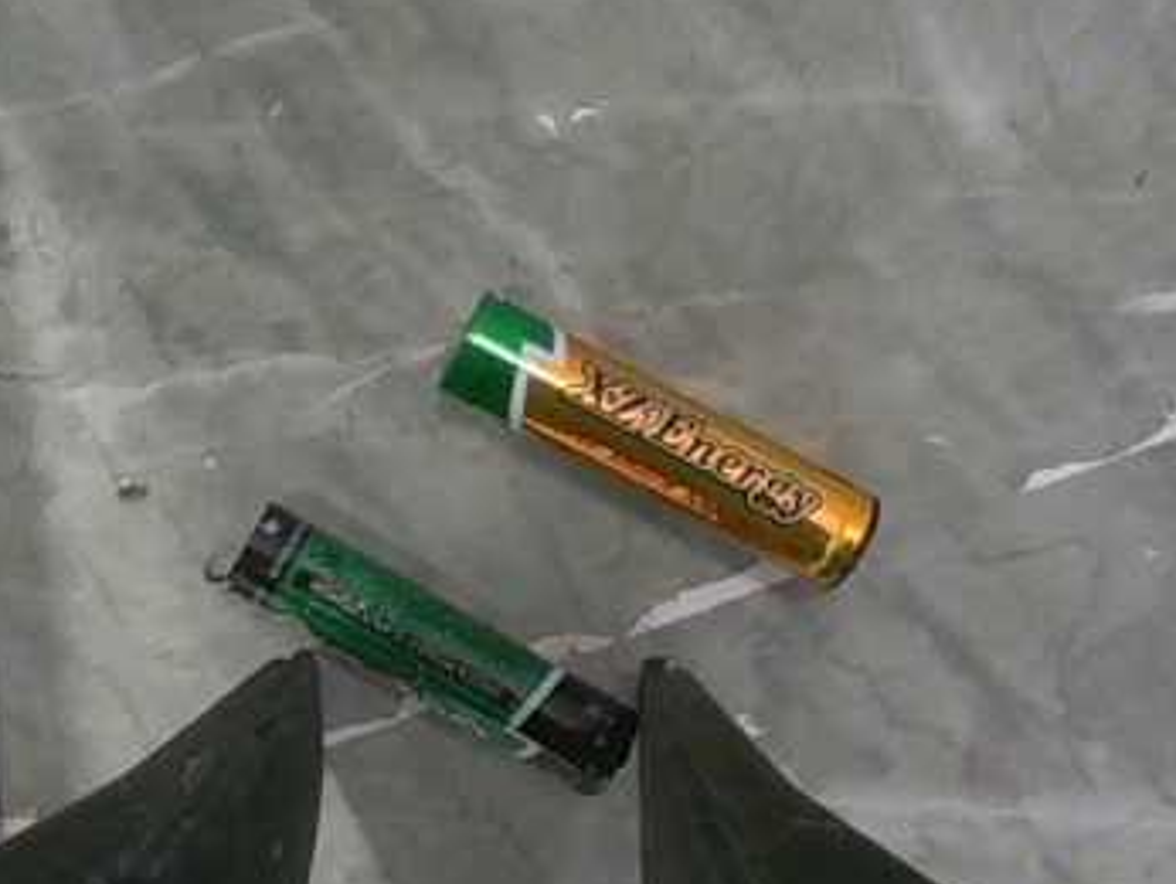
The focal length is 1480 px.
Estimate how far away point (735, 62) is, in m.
0.13
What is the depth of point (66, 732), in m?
0.16
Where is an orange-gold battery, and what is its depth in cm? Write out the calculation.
Pixel: (555, 385)
Endpoints: (459, 337), (865, 545)
Apparent size = sqrt((865 - 459)**2 + (545 - 337)**2) = 456 px
Actual size ~ 4.2 cm
Distance from the camera = focal length * actual size / apparent size = 1480 * 4.2 / 456 = 13.6 cm
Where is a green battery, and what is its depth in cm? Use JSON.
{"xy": [474, 674], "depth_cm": 14.4}
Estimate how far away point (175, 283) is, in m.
0.14
